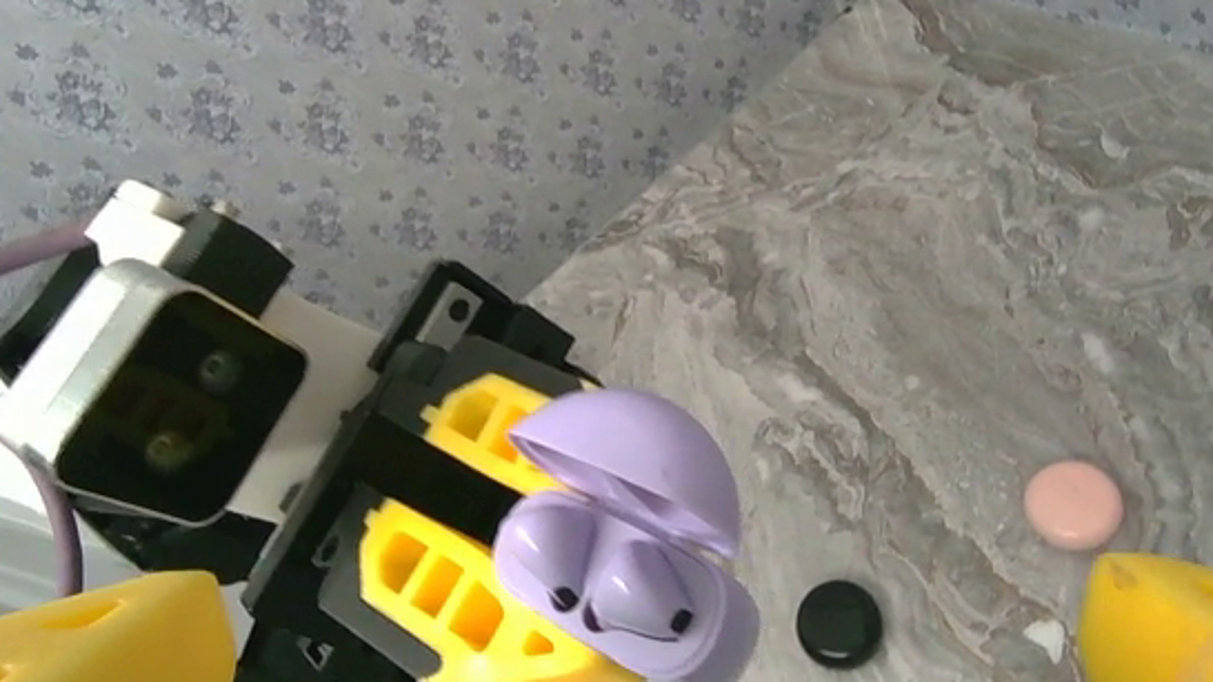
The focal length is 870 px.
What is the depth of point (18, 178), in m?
0.632
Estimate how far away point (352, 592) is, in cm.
17.7
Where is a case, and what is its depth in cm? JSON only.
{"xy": [667, 629], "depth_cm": 13.4}
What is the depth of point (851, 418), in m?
0.586
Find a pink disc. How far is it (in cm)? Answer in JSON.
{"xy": [1071, 500], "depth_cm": 46.9}
